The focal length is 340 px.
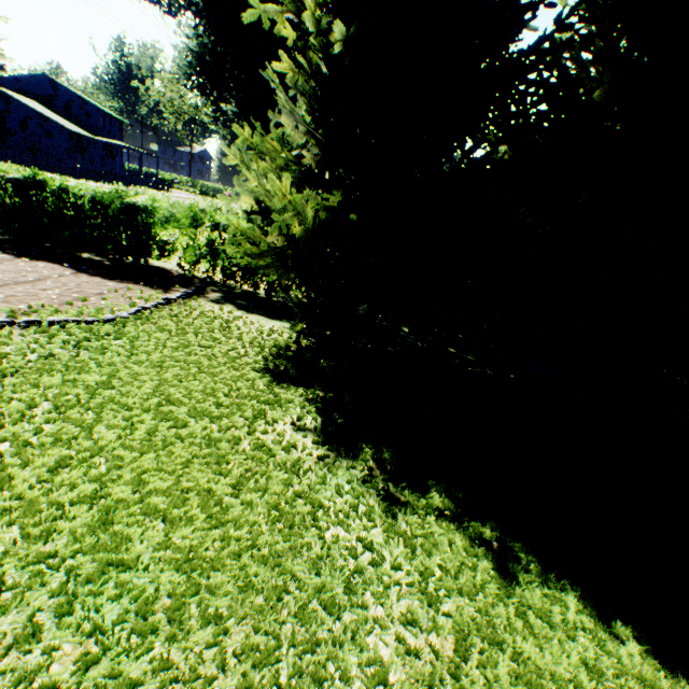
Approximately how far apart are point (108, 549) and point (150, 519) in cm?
32

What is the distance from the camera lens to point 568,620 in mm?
2633

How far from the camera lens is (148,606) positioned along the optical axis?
2.11 meters

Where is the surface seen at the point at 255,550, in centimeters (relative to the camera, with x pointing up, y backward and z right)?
(-156, -260, -67)

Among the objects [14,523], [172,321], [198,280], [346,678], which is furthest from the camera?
[198,280]

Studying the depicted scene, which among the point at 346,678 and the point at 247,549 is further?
the point at 247,549

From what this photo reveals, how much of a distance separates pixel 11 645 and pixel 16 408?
2.34 m

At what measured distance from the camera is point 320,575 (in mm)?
2566

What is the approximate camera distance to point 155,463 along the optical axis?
322cm

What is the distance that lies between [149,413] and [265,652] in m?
2.68

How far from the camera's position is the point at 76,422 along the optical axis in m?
3.43

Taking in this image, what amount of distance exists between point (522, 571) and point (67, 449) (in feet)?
13.8

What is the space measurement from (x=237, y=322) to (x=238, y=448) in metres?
3.99

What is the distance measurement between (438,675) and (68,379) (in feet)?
15.1

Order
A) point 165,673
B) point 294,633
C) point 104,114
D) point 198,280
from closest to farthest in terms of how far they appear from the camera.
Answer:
point 165,673, point 294,633, point 198,280, point 104,114

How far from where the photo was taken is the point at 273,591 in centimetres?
234

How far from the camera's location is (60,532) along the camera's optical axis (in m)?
2.46

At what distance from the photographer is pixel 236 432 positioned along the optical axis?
3.91 meters

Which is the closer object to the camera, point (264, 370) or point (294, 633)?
point (294, 633)

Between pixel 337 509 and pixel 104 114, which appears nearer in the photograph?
pixel 337 509

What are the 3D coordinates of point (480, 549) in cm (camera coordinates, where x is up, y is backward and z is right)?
(-182, -305, 121)

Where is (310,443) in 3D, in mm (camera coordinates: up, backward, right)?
(-1149, -4020, -396)

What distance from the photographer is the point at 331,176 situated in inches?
226
